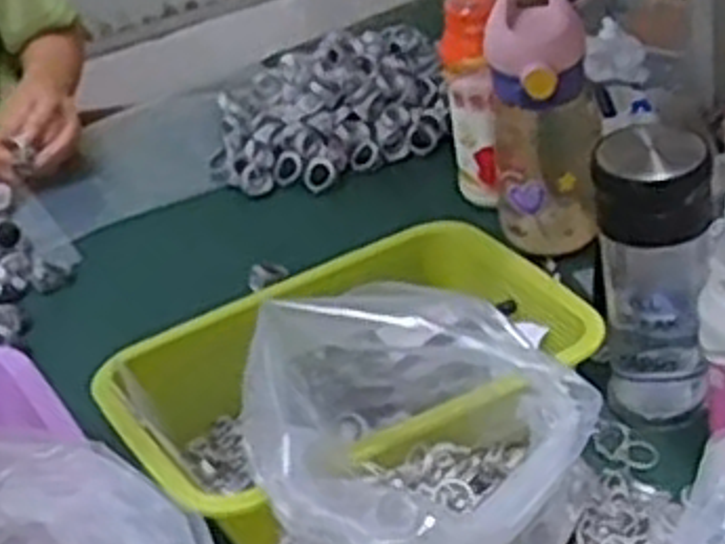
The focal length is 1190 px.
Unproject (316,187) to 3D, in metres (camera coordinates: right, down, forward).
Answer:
(-0.036, -0.071, 1.047)

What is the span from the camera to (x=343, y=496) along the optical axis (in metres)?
0.514

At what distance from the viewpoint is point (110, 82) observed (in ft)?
7.409

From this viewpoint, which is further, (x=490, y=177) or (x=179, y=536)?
(x=490, y=177)

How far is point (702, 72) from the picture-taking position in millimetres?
984

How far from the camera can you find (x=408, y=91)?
1097 millimetres

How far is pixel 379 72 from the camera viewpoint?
1101 millimetres

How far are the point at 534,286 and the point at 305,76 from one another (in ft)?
1.406

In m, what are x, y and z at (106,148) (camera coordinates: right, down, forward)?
(-0.227, -0.111, 1.153)

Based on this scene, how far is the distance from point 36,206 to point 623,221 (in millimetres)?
595

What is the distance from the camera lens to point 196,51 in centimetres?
229.7

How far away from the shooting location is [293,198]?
3.432 ft

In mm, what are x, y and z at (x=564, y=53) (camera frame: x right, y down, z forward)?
(137, -148, 803)

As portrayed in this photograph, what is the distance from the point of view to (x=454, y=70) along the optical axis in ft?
3.054

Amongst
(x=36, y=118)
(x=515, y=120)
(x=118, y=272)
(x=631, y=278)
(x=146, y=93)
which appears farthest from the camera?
(x=146, y=93)

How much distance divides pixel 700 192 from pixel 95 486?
1.208 feet

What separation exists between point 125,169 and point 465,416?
563 millimetres

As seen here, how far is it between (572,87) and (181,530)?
500 millimetres

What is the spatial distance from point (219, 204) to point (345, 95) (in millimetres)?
151

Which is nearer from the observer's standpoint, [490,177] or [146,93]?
[490,177]

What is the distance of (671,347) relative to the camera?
717 mm

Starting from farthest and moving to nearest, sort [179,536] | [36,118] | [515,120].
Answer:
1. [36,118]
2. [515,120]
3. [179,536]
